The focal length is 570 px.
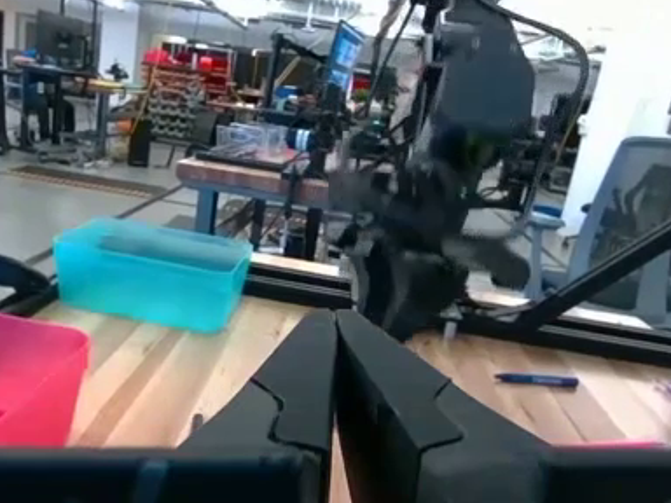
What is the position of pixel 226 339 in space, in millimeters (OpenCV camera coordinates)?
(-107, 86, 545)

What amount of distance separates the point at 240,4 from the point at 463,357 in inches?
185.80

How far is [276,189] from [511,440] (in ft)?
5.30

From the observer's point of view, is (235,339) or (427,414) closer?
(427,414)

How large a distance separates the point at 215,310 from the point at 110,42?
4.99m

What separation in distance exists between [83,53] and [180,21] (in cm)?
87.7

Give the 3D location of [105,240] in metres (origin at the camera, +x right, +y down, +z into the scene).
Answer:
(-0.254, -0.012, 0.606)

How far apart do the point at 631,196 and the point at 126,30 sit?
170.41 inches

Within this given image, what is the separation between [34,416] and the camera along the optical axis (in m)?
0.29

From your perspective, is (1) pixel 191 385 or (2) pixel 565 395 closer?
(1) pixel 191 385

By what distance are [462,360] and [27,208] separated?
387.2cm

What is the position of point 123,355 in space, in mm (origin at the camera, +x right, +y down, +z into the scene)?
(-184, 90, 477)

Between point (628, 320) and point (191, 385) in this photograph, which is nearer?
point (191, 385)

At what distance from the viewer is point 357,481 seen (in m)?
0.09

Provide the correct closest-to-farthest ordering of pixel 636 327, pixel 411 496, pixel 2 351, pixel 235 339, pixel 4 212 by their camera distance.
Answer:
pixel 411 496
pixel 2 351
pixel 235 339
pixel 636 327
pixel 4 212

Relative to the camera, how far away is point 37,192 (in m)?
4.14

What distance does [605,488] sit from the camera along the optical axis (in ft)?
0.12

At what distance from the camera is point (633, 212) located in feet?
6.21

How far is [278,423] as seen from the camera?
0.06 meters

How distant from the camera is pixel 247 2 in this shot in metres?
4.67

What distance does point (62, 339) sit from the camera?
1.181 feet

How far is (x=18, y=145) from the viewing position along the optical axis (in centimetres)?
493.1

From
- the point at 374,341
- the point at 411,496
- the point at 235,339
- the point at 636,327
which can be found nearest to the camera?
the point at 411,496
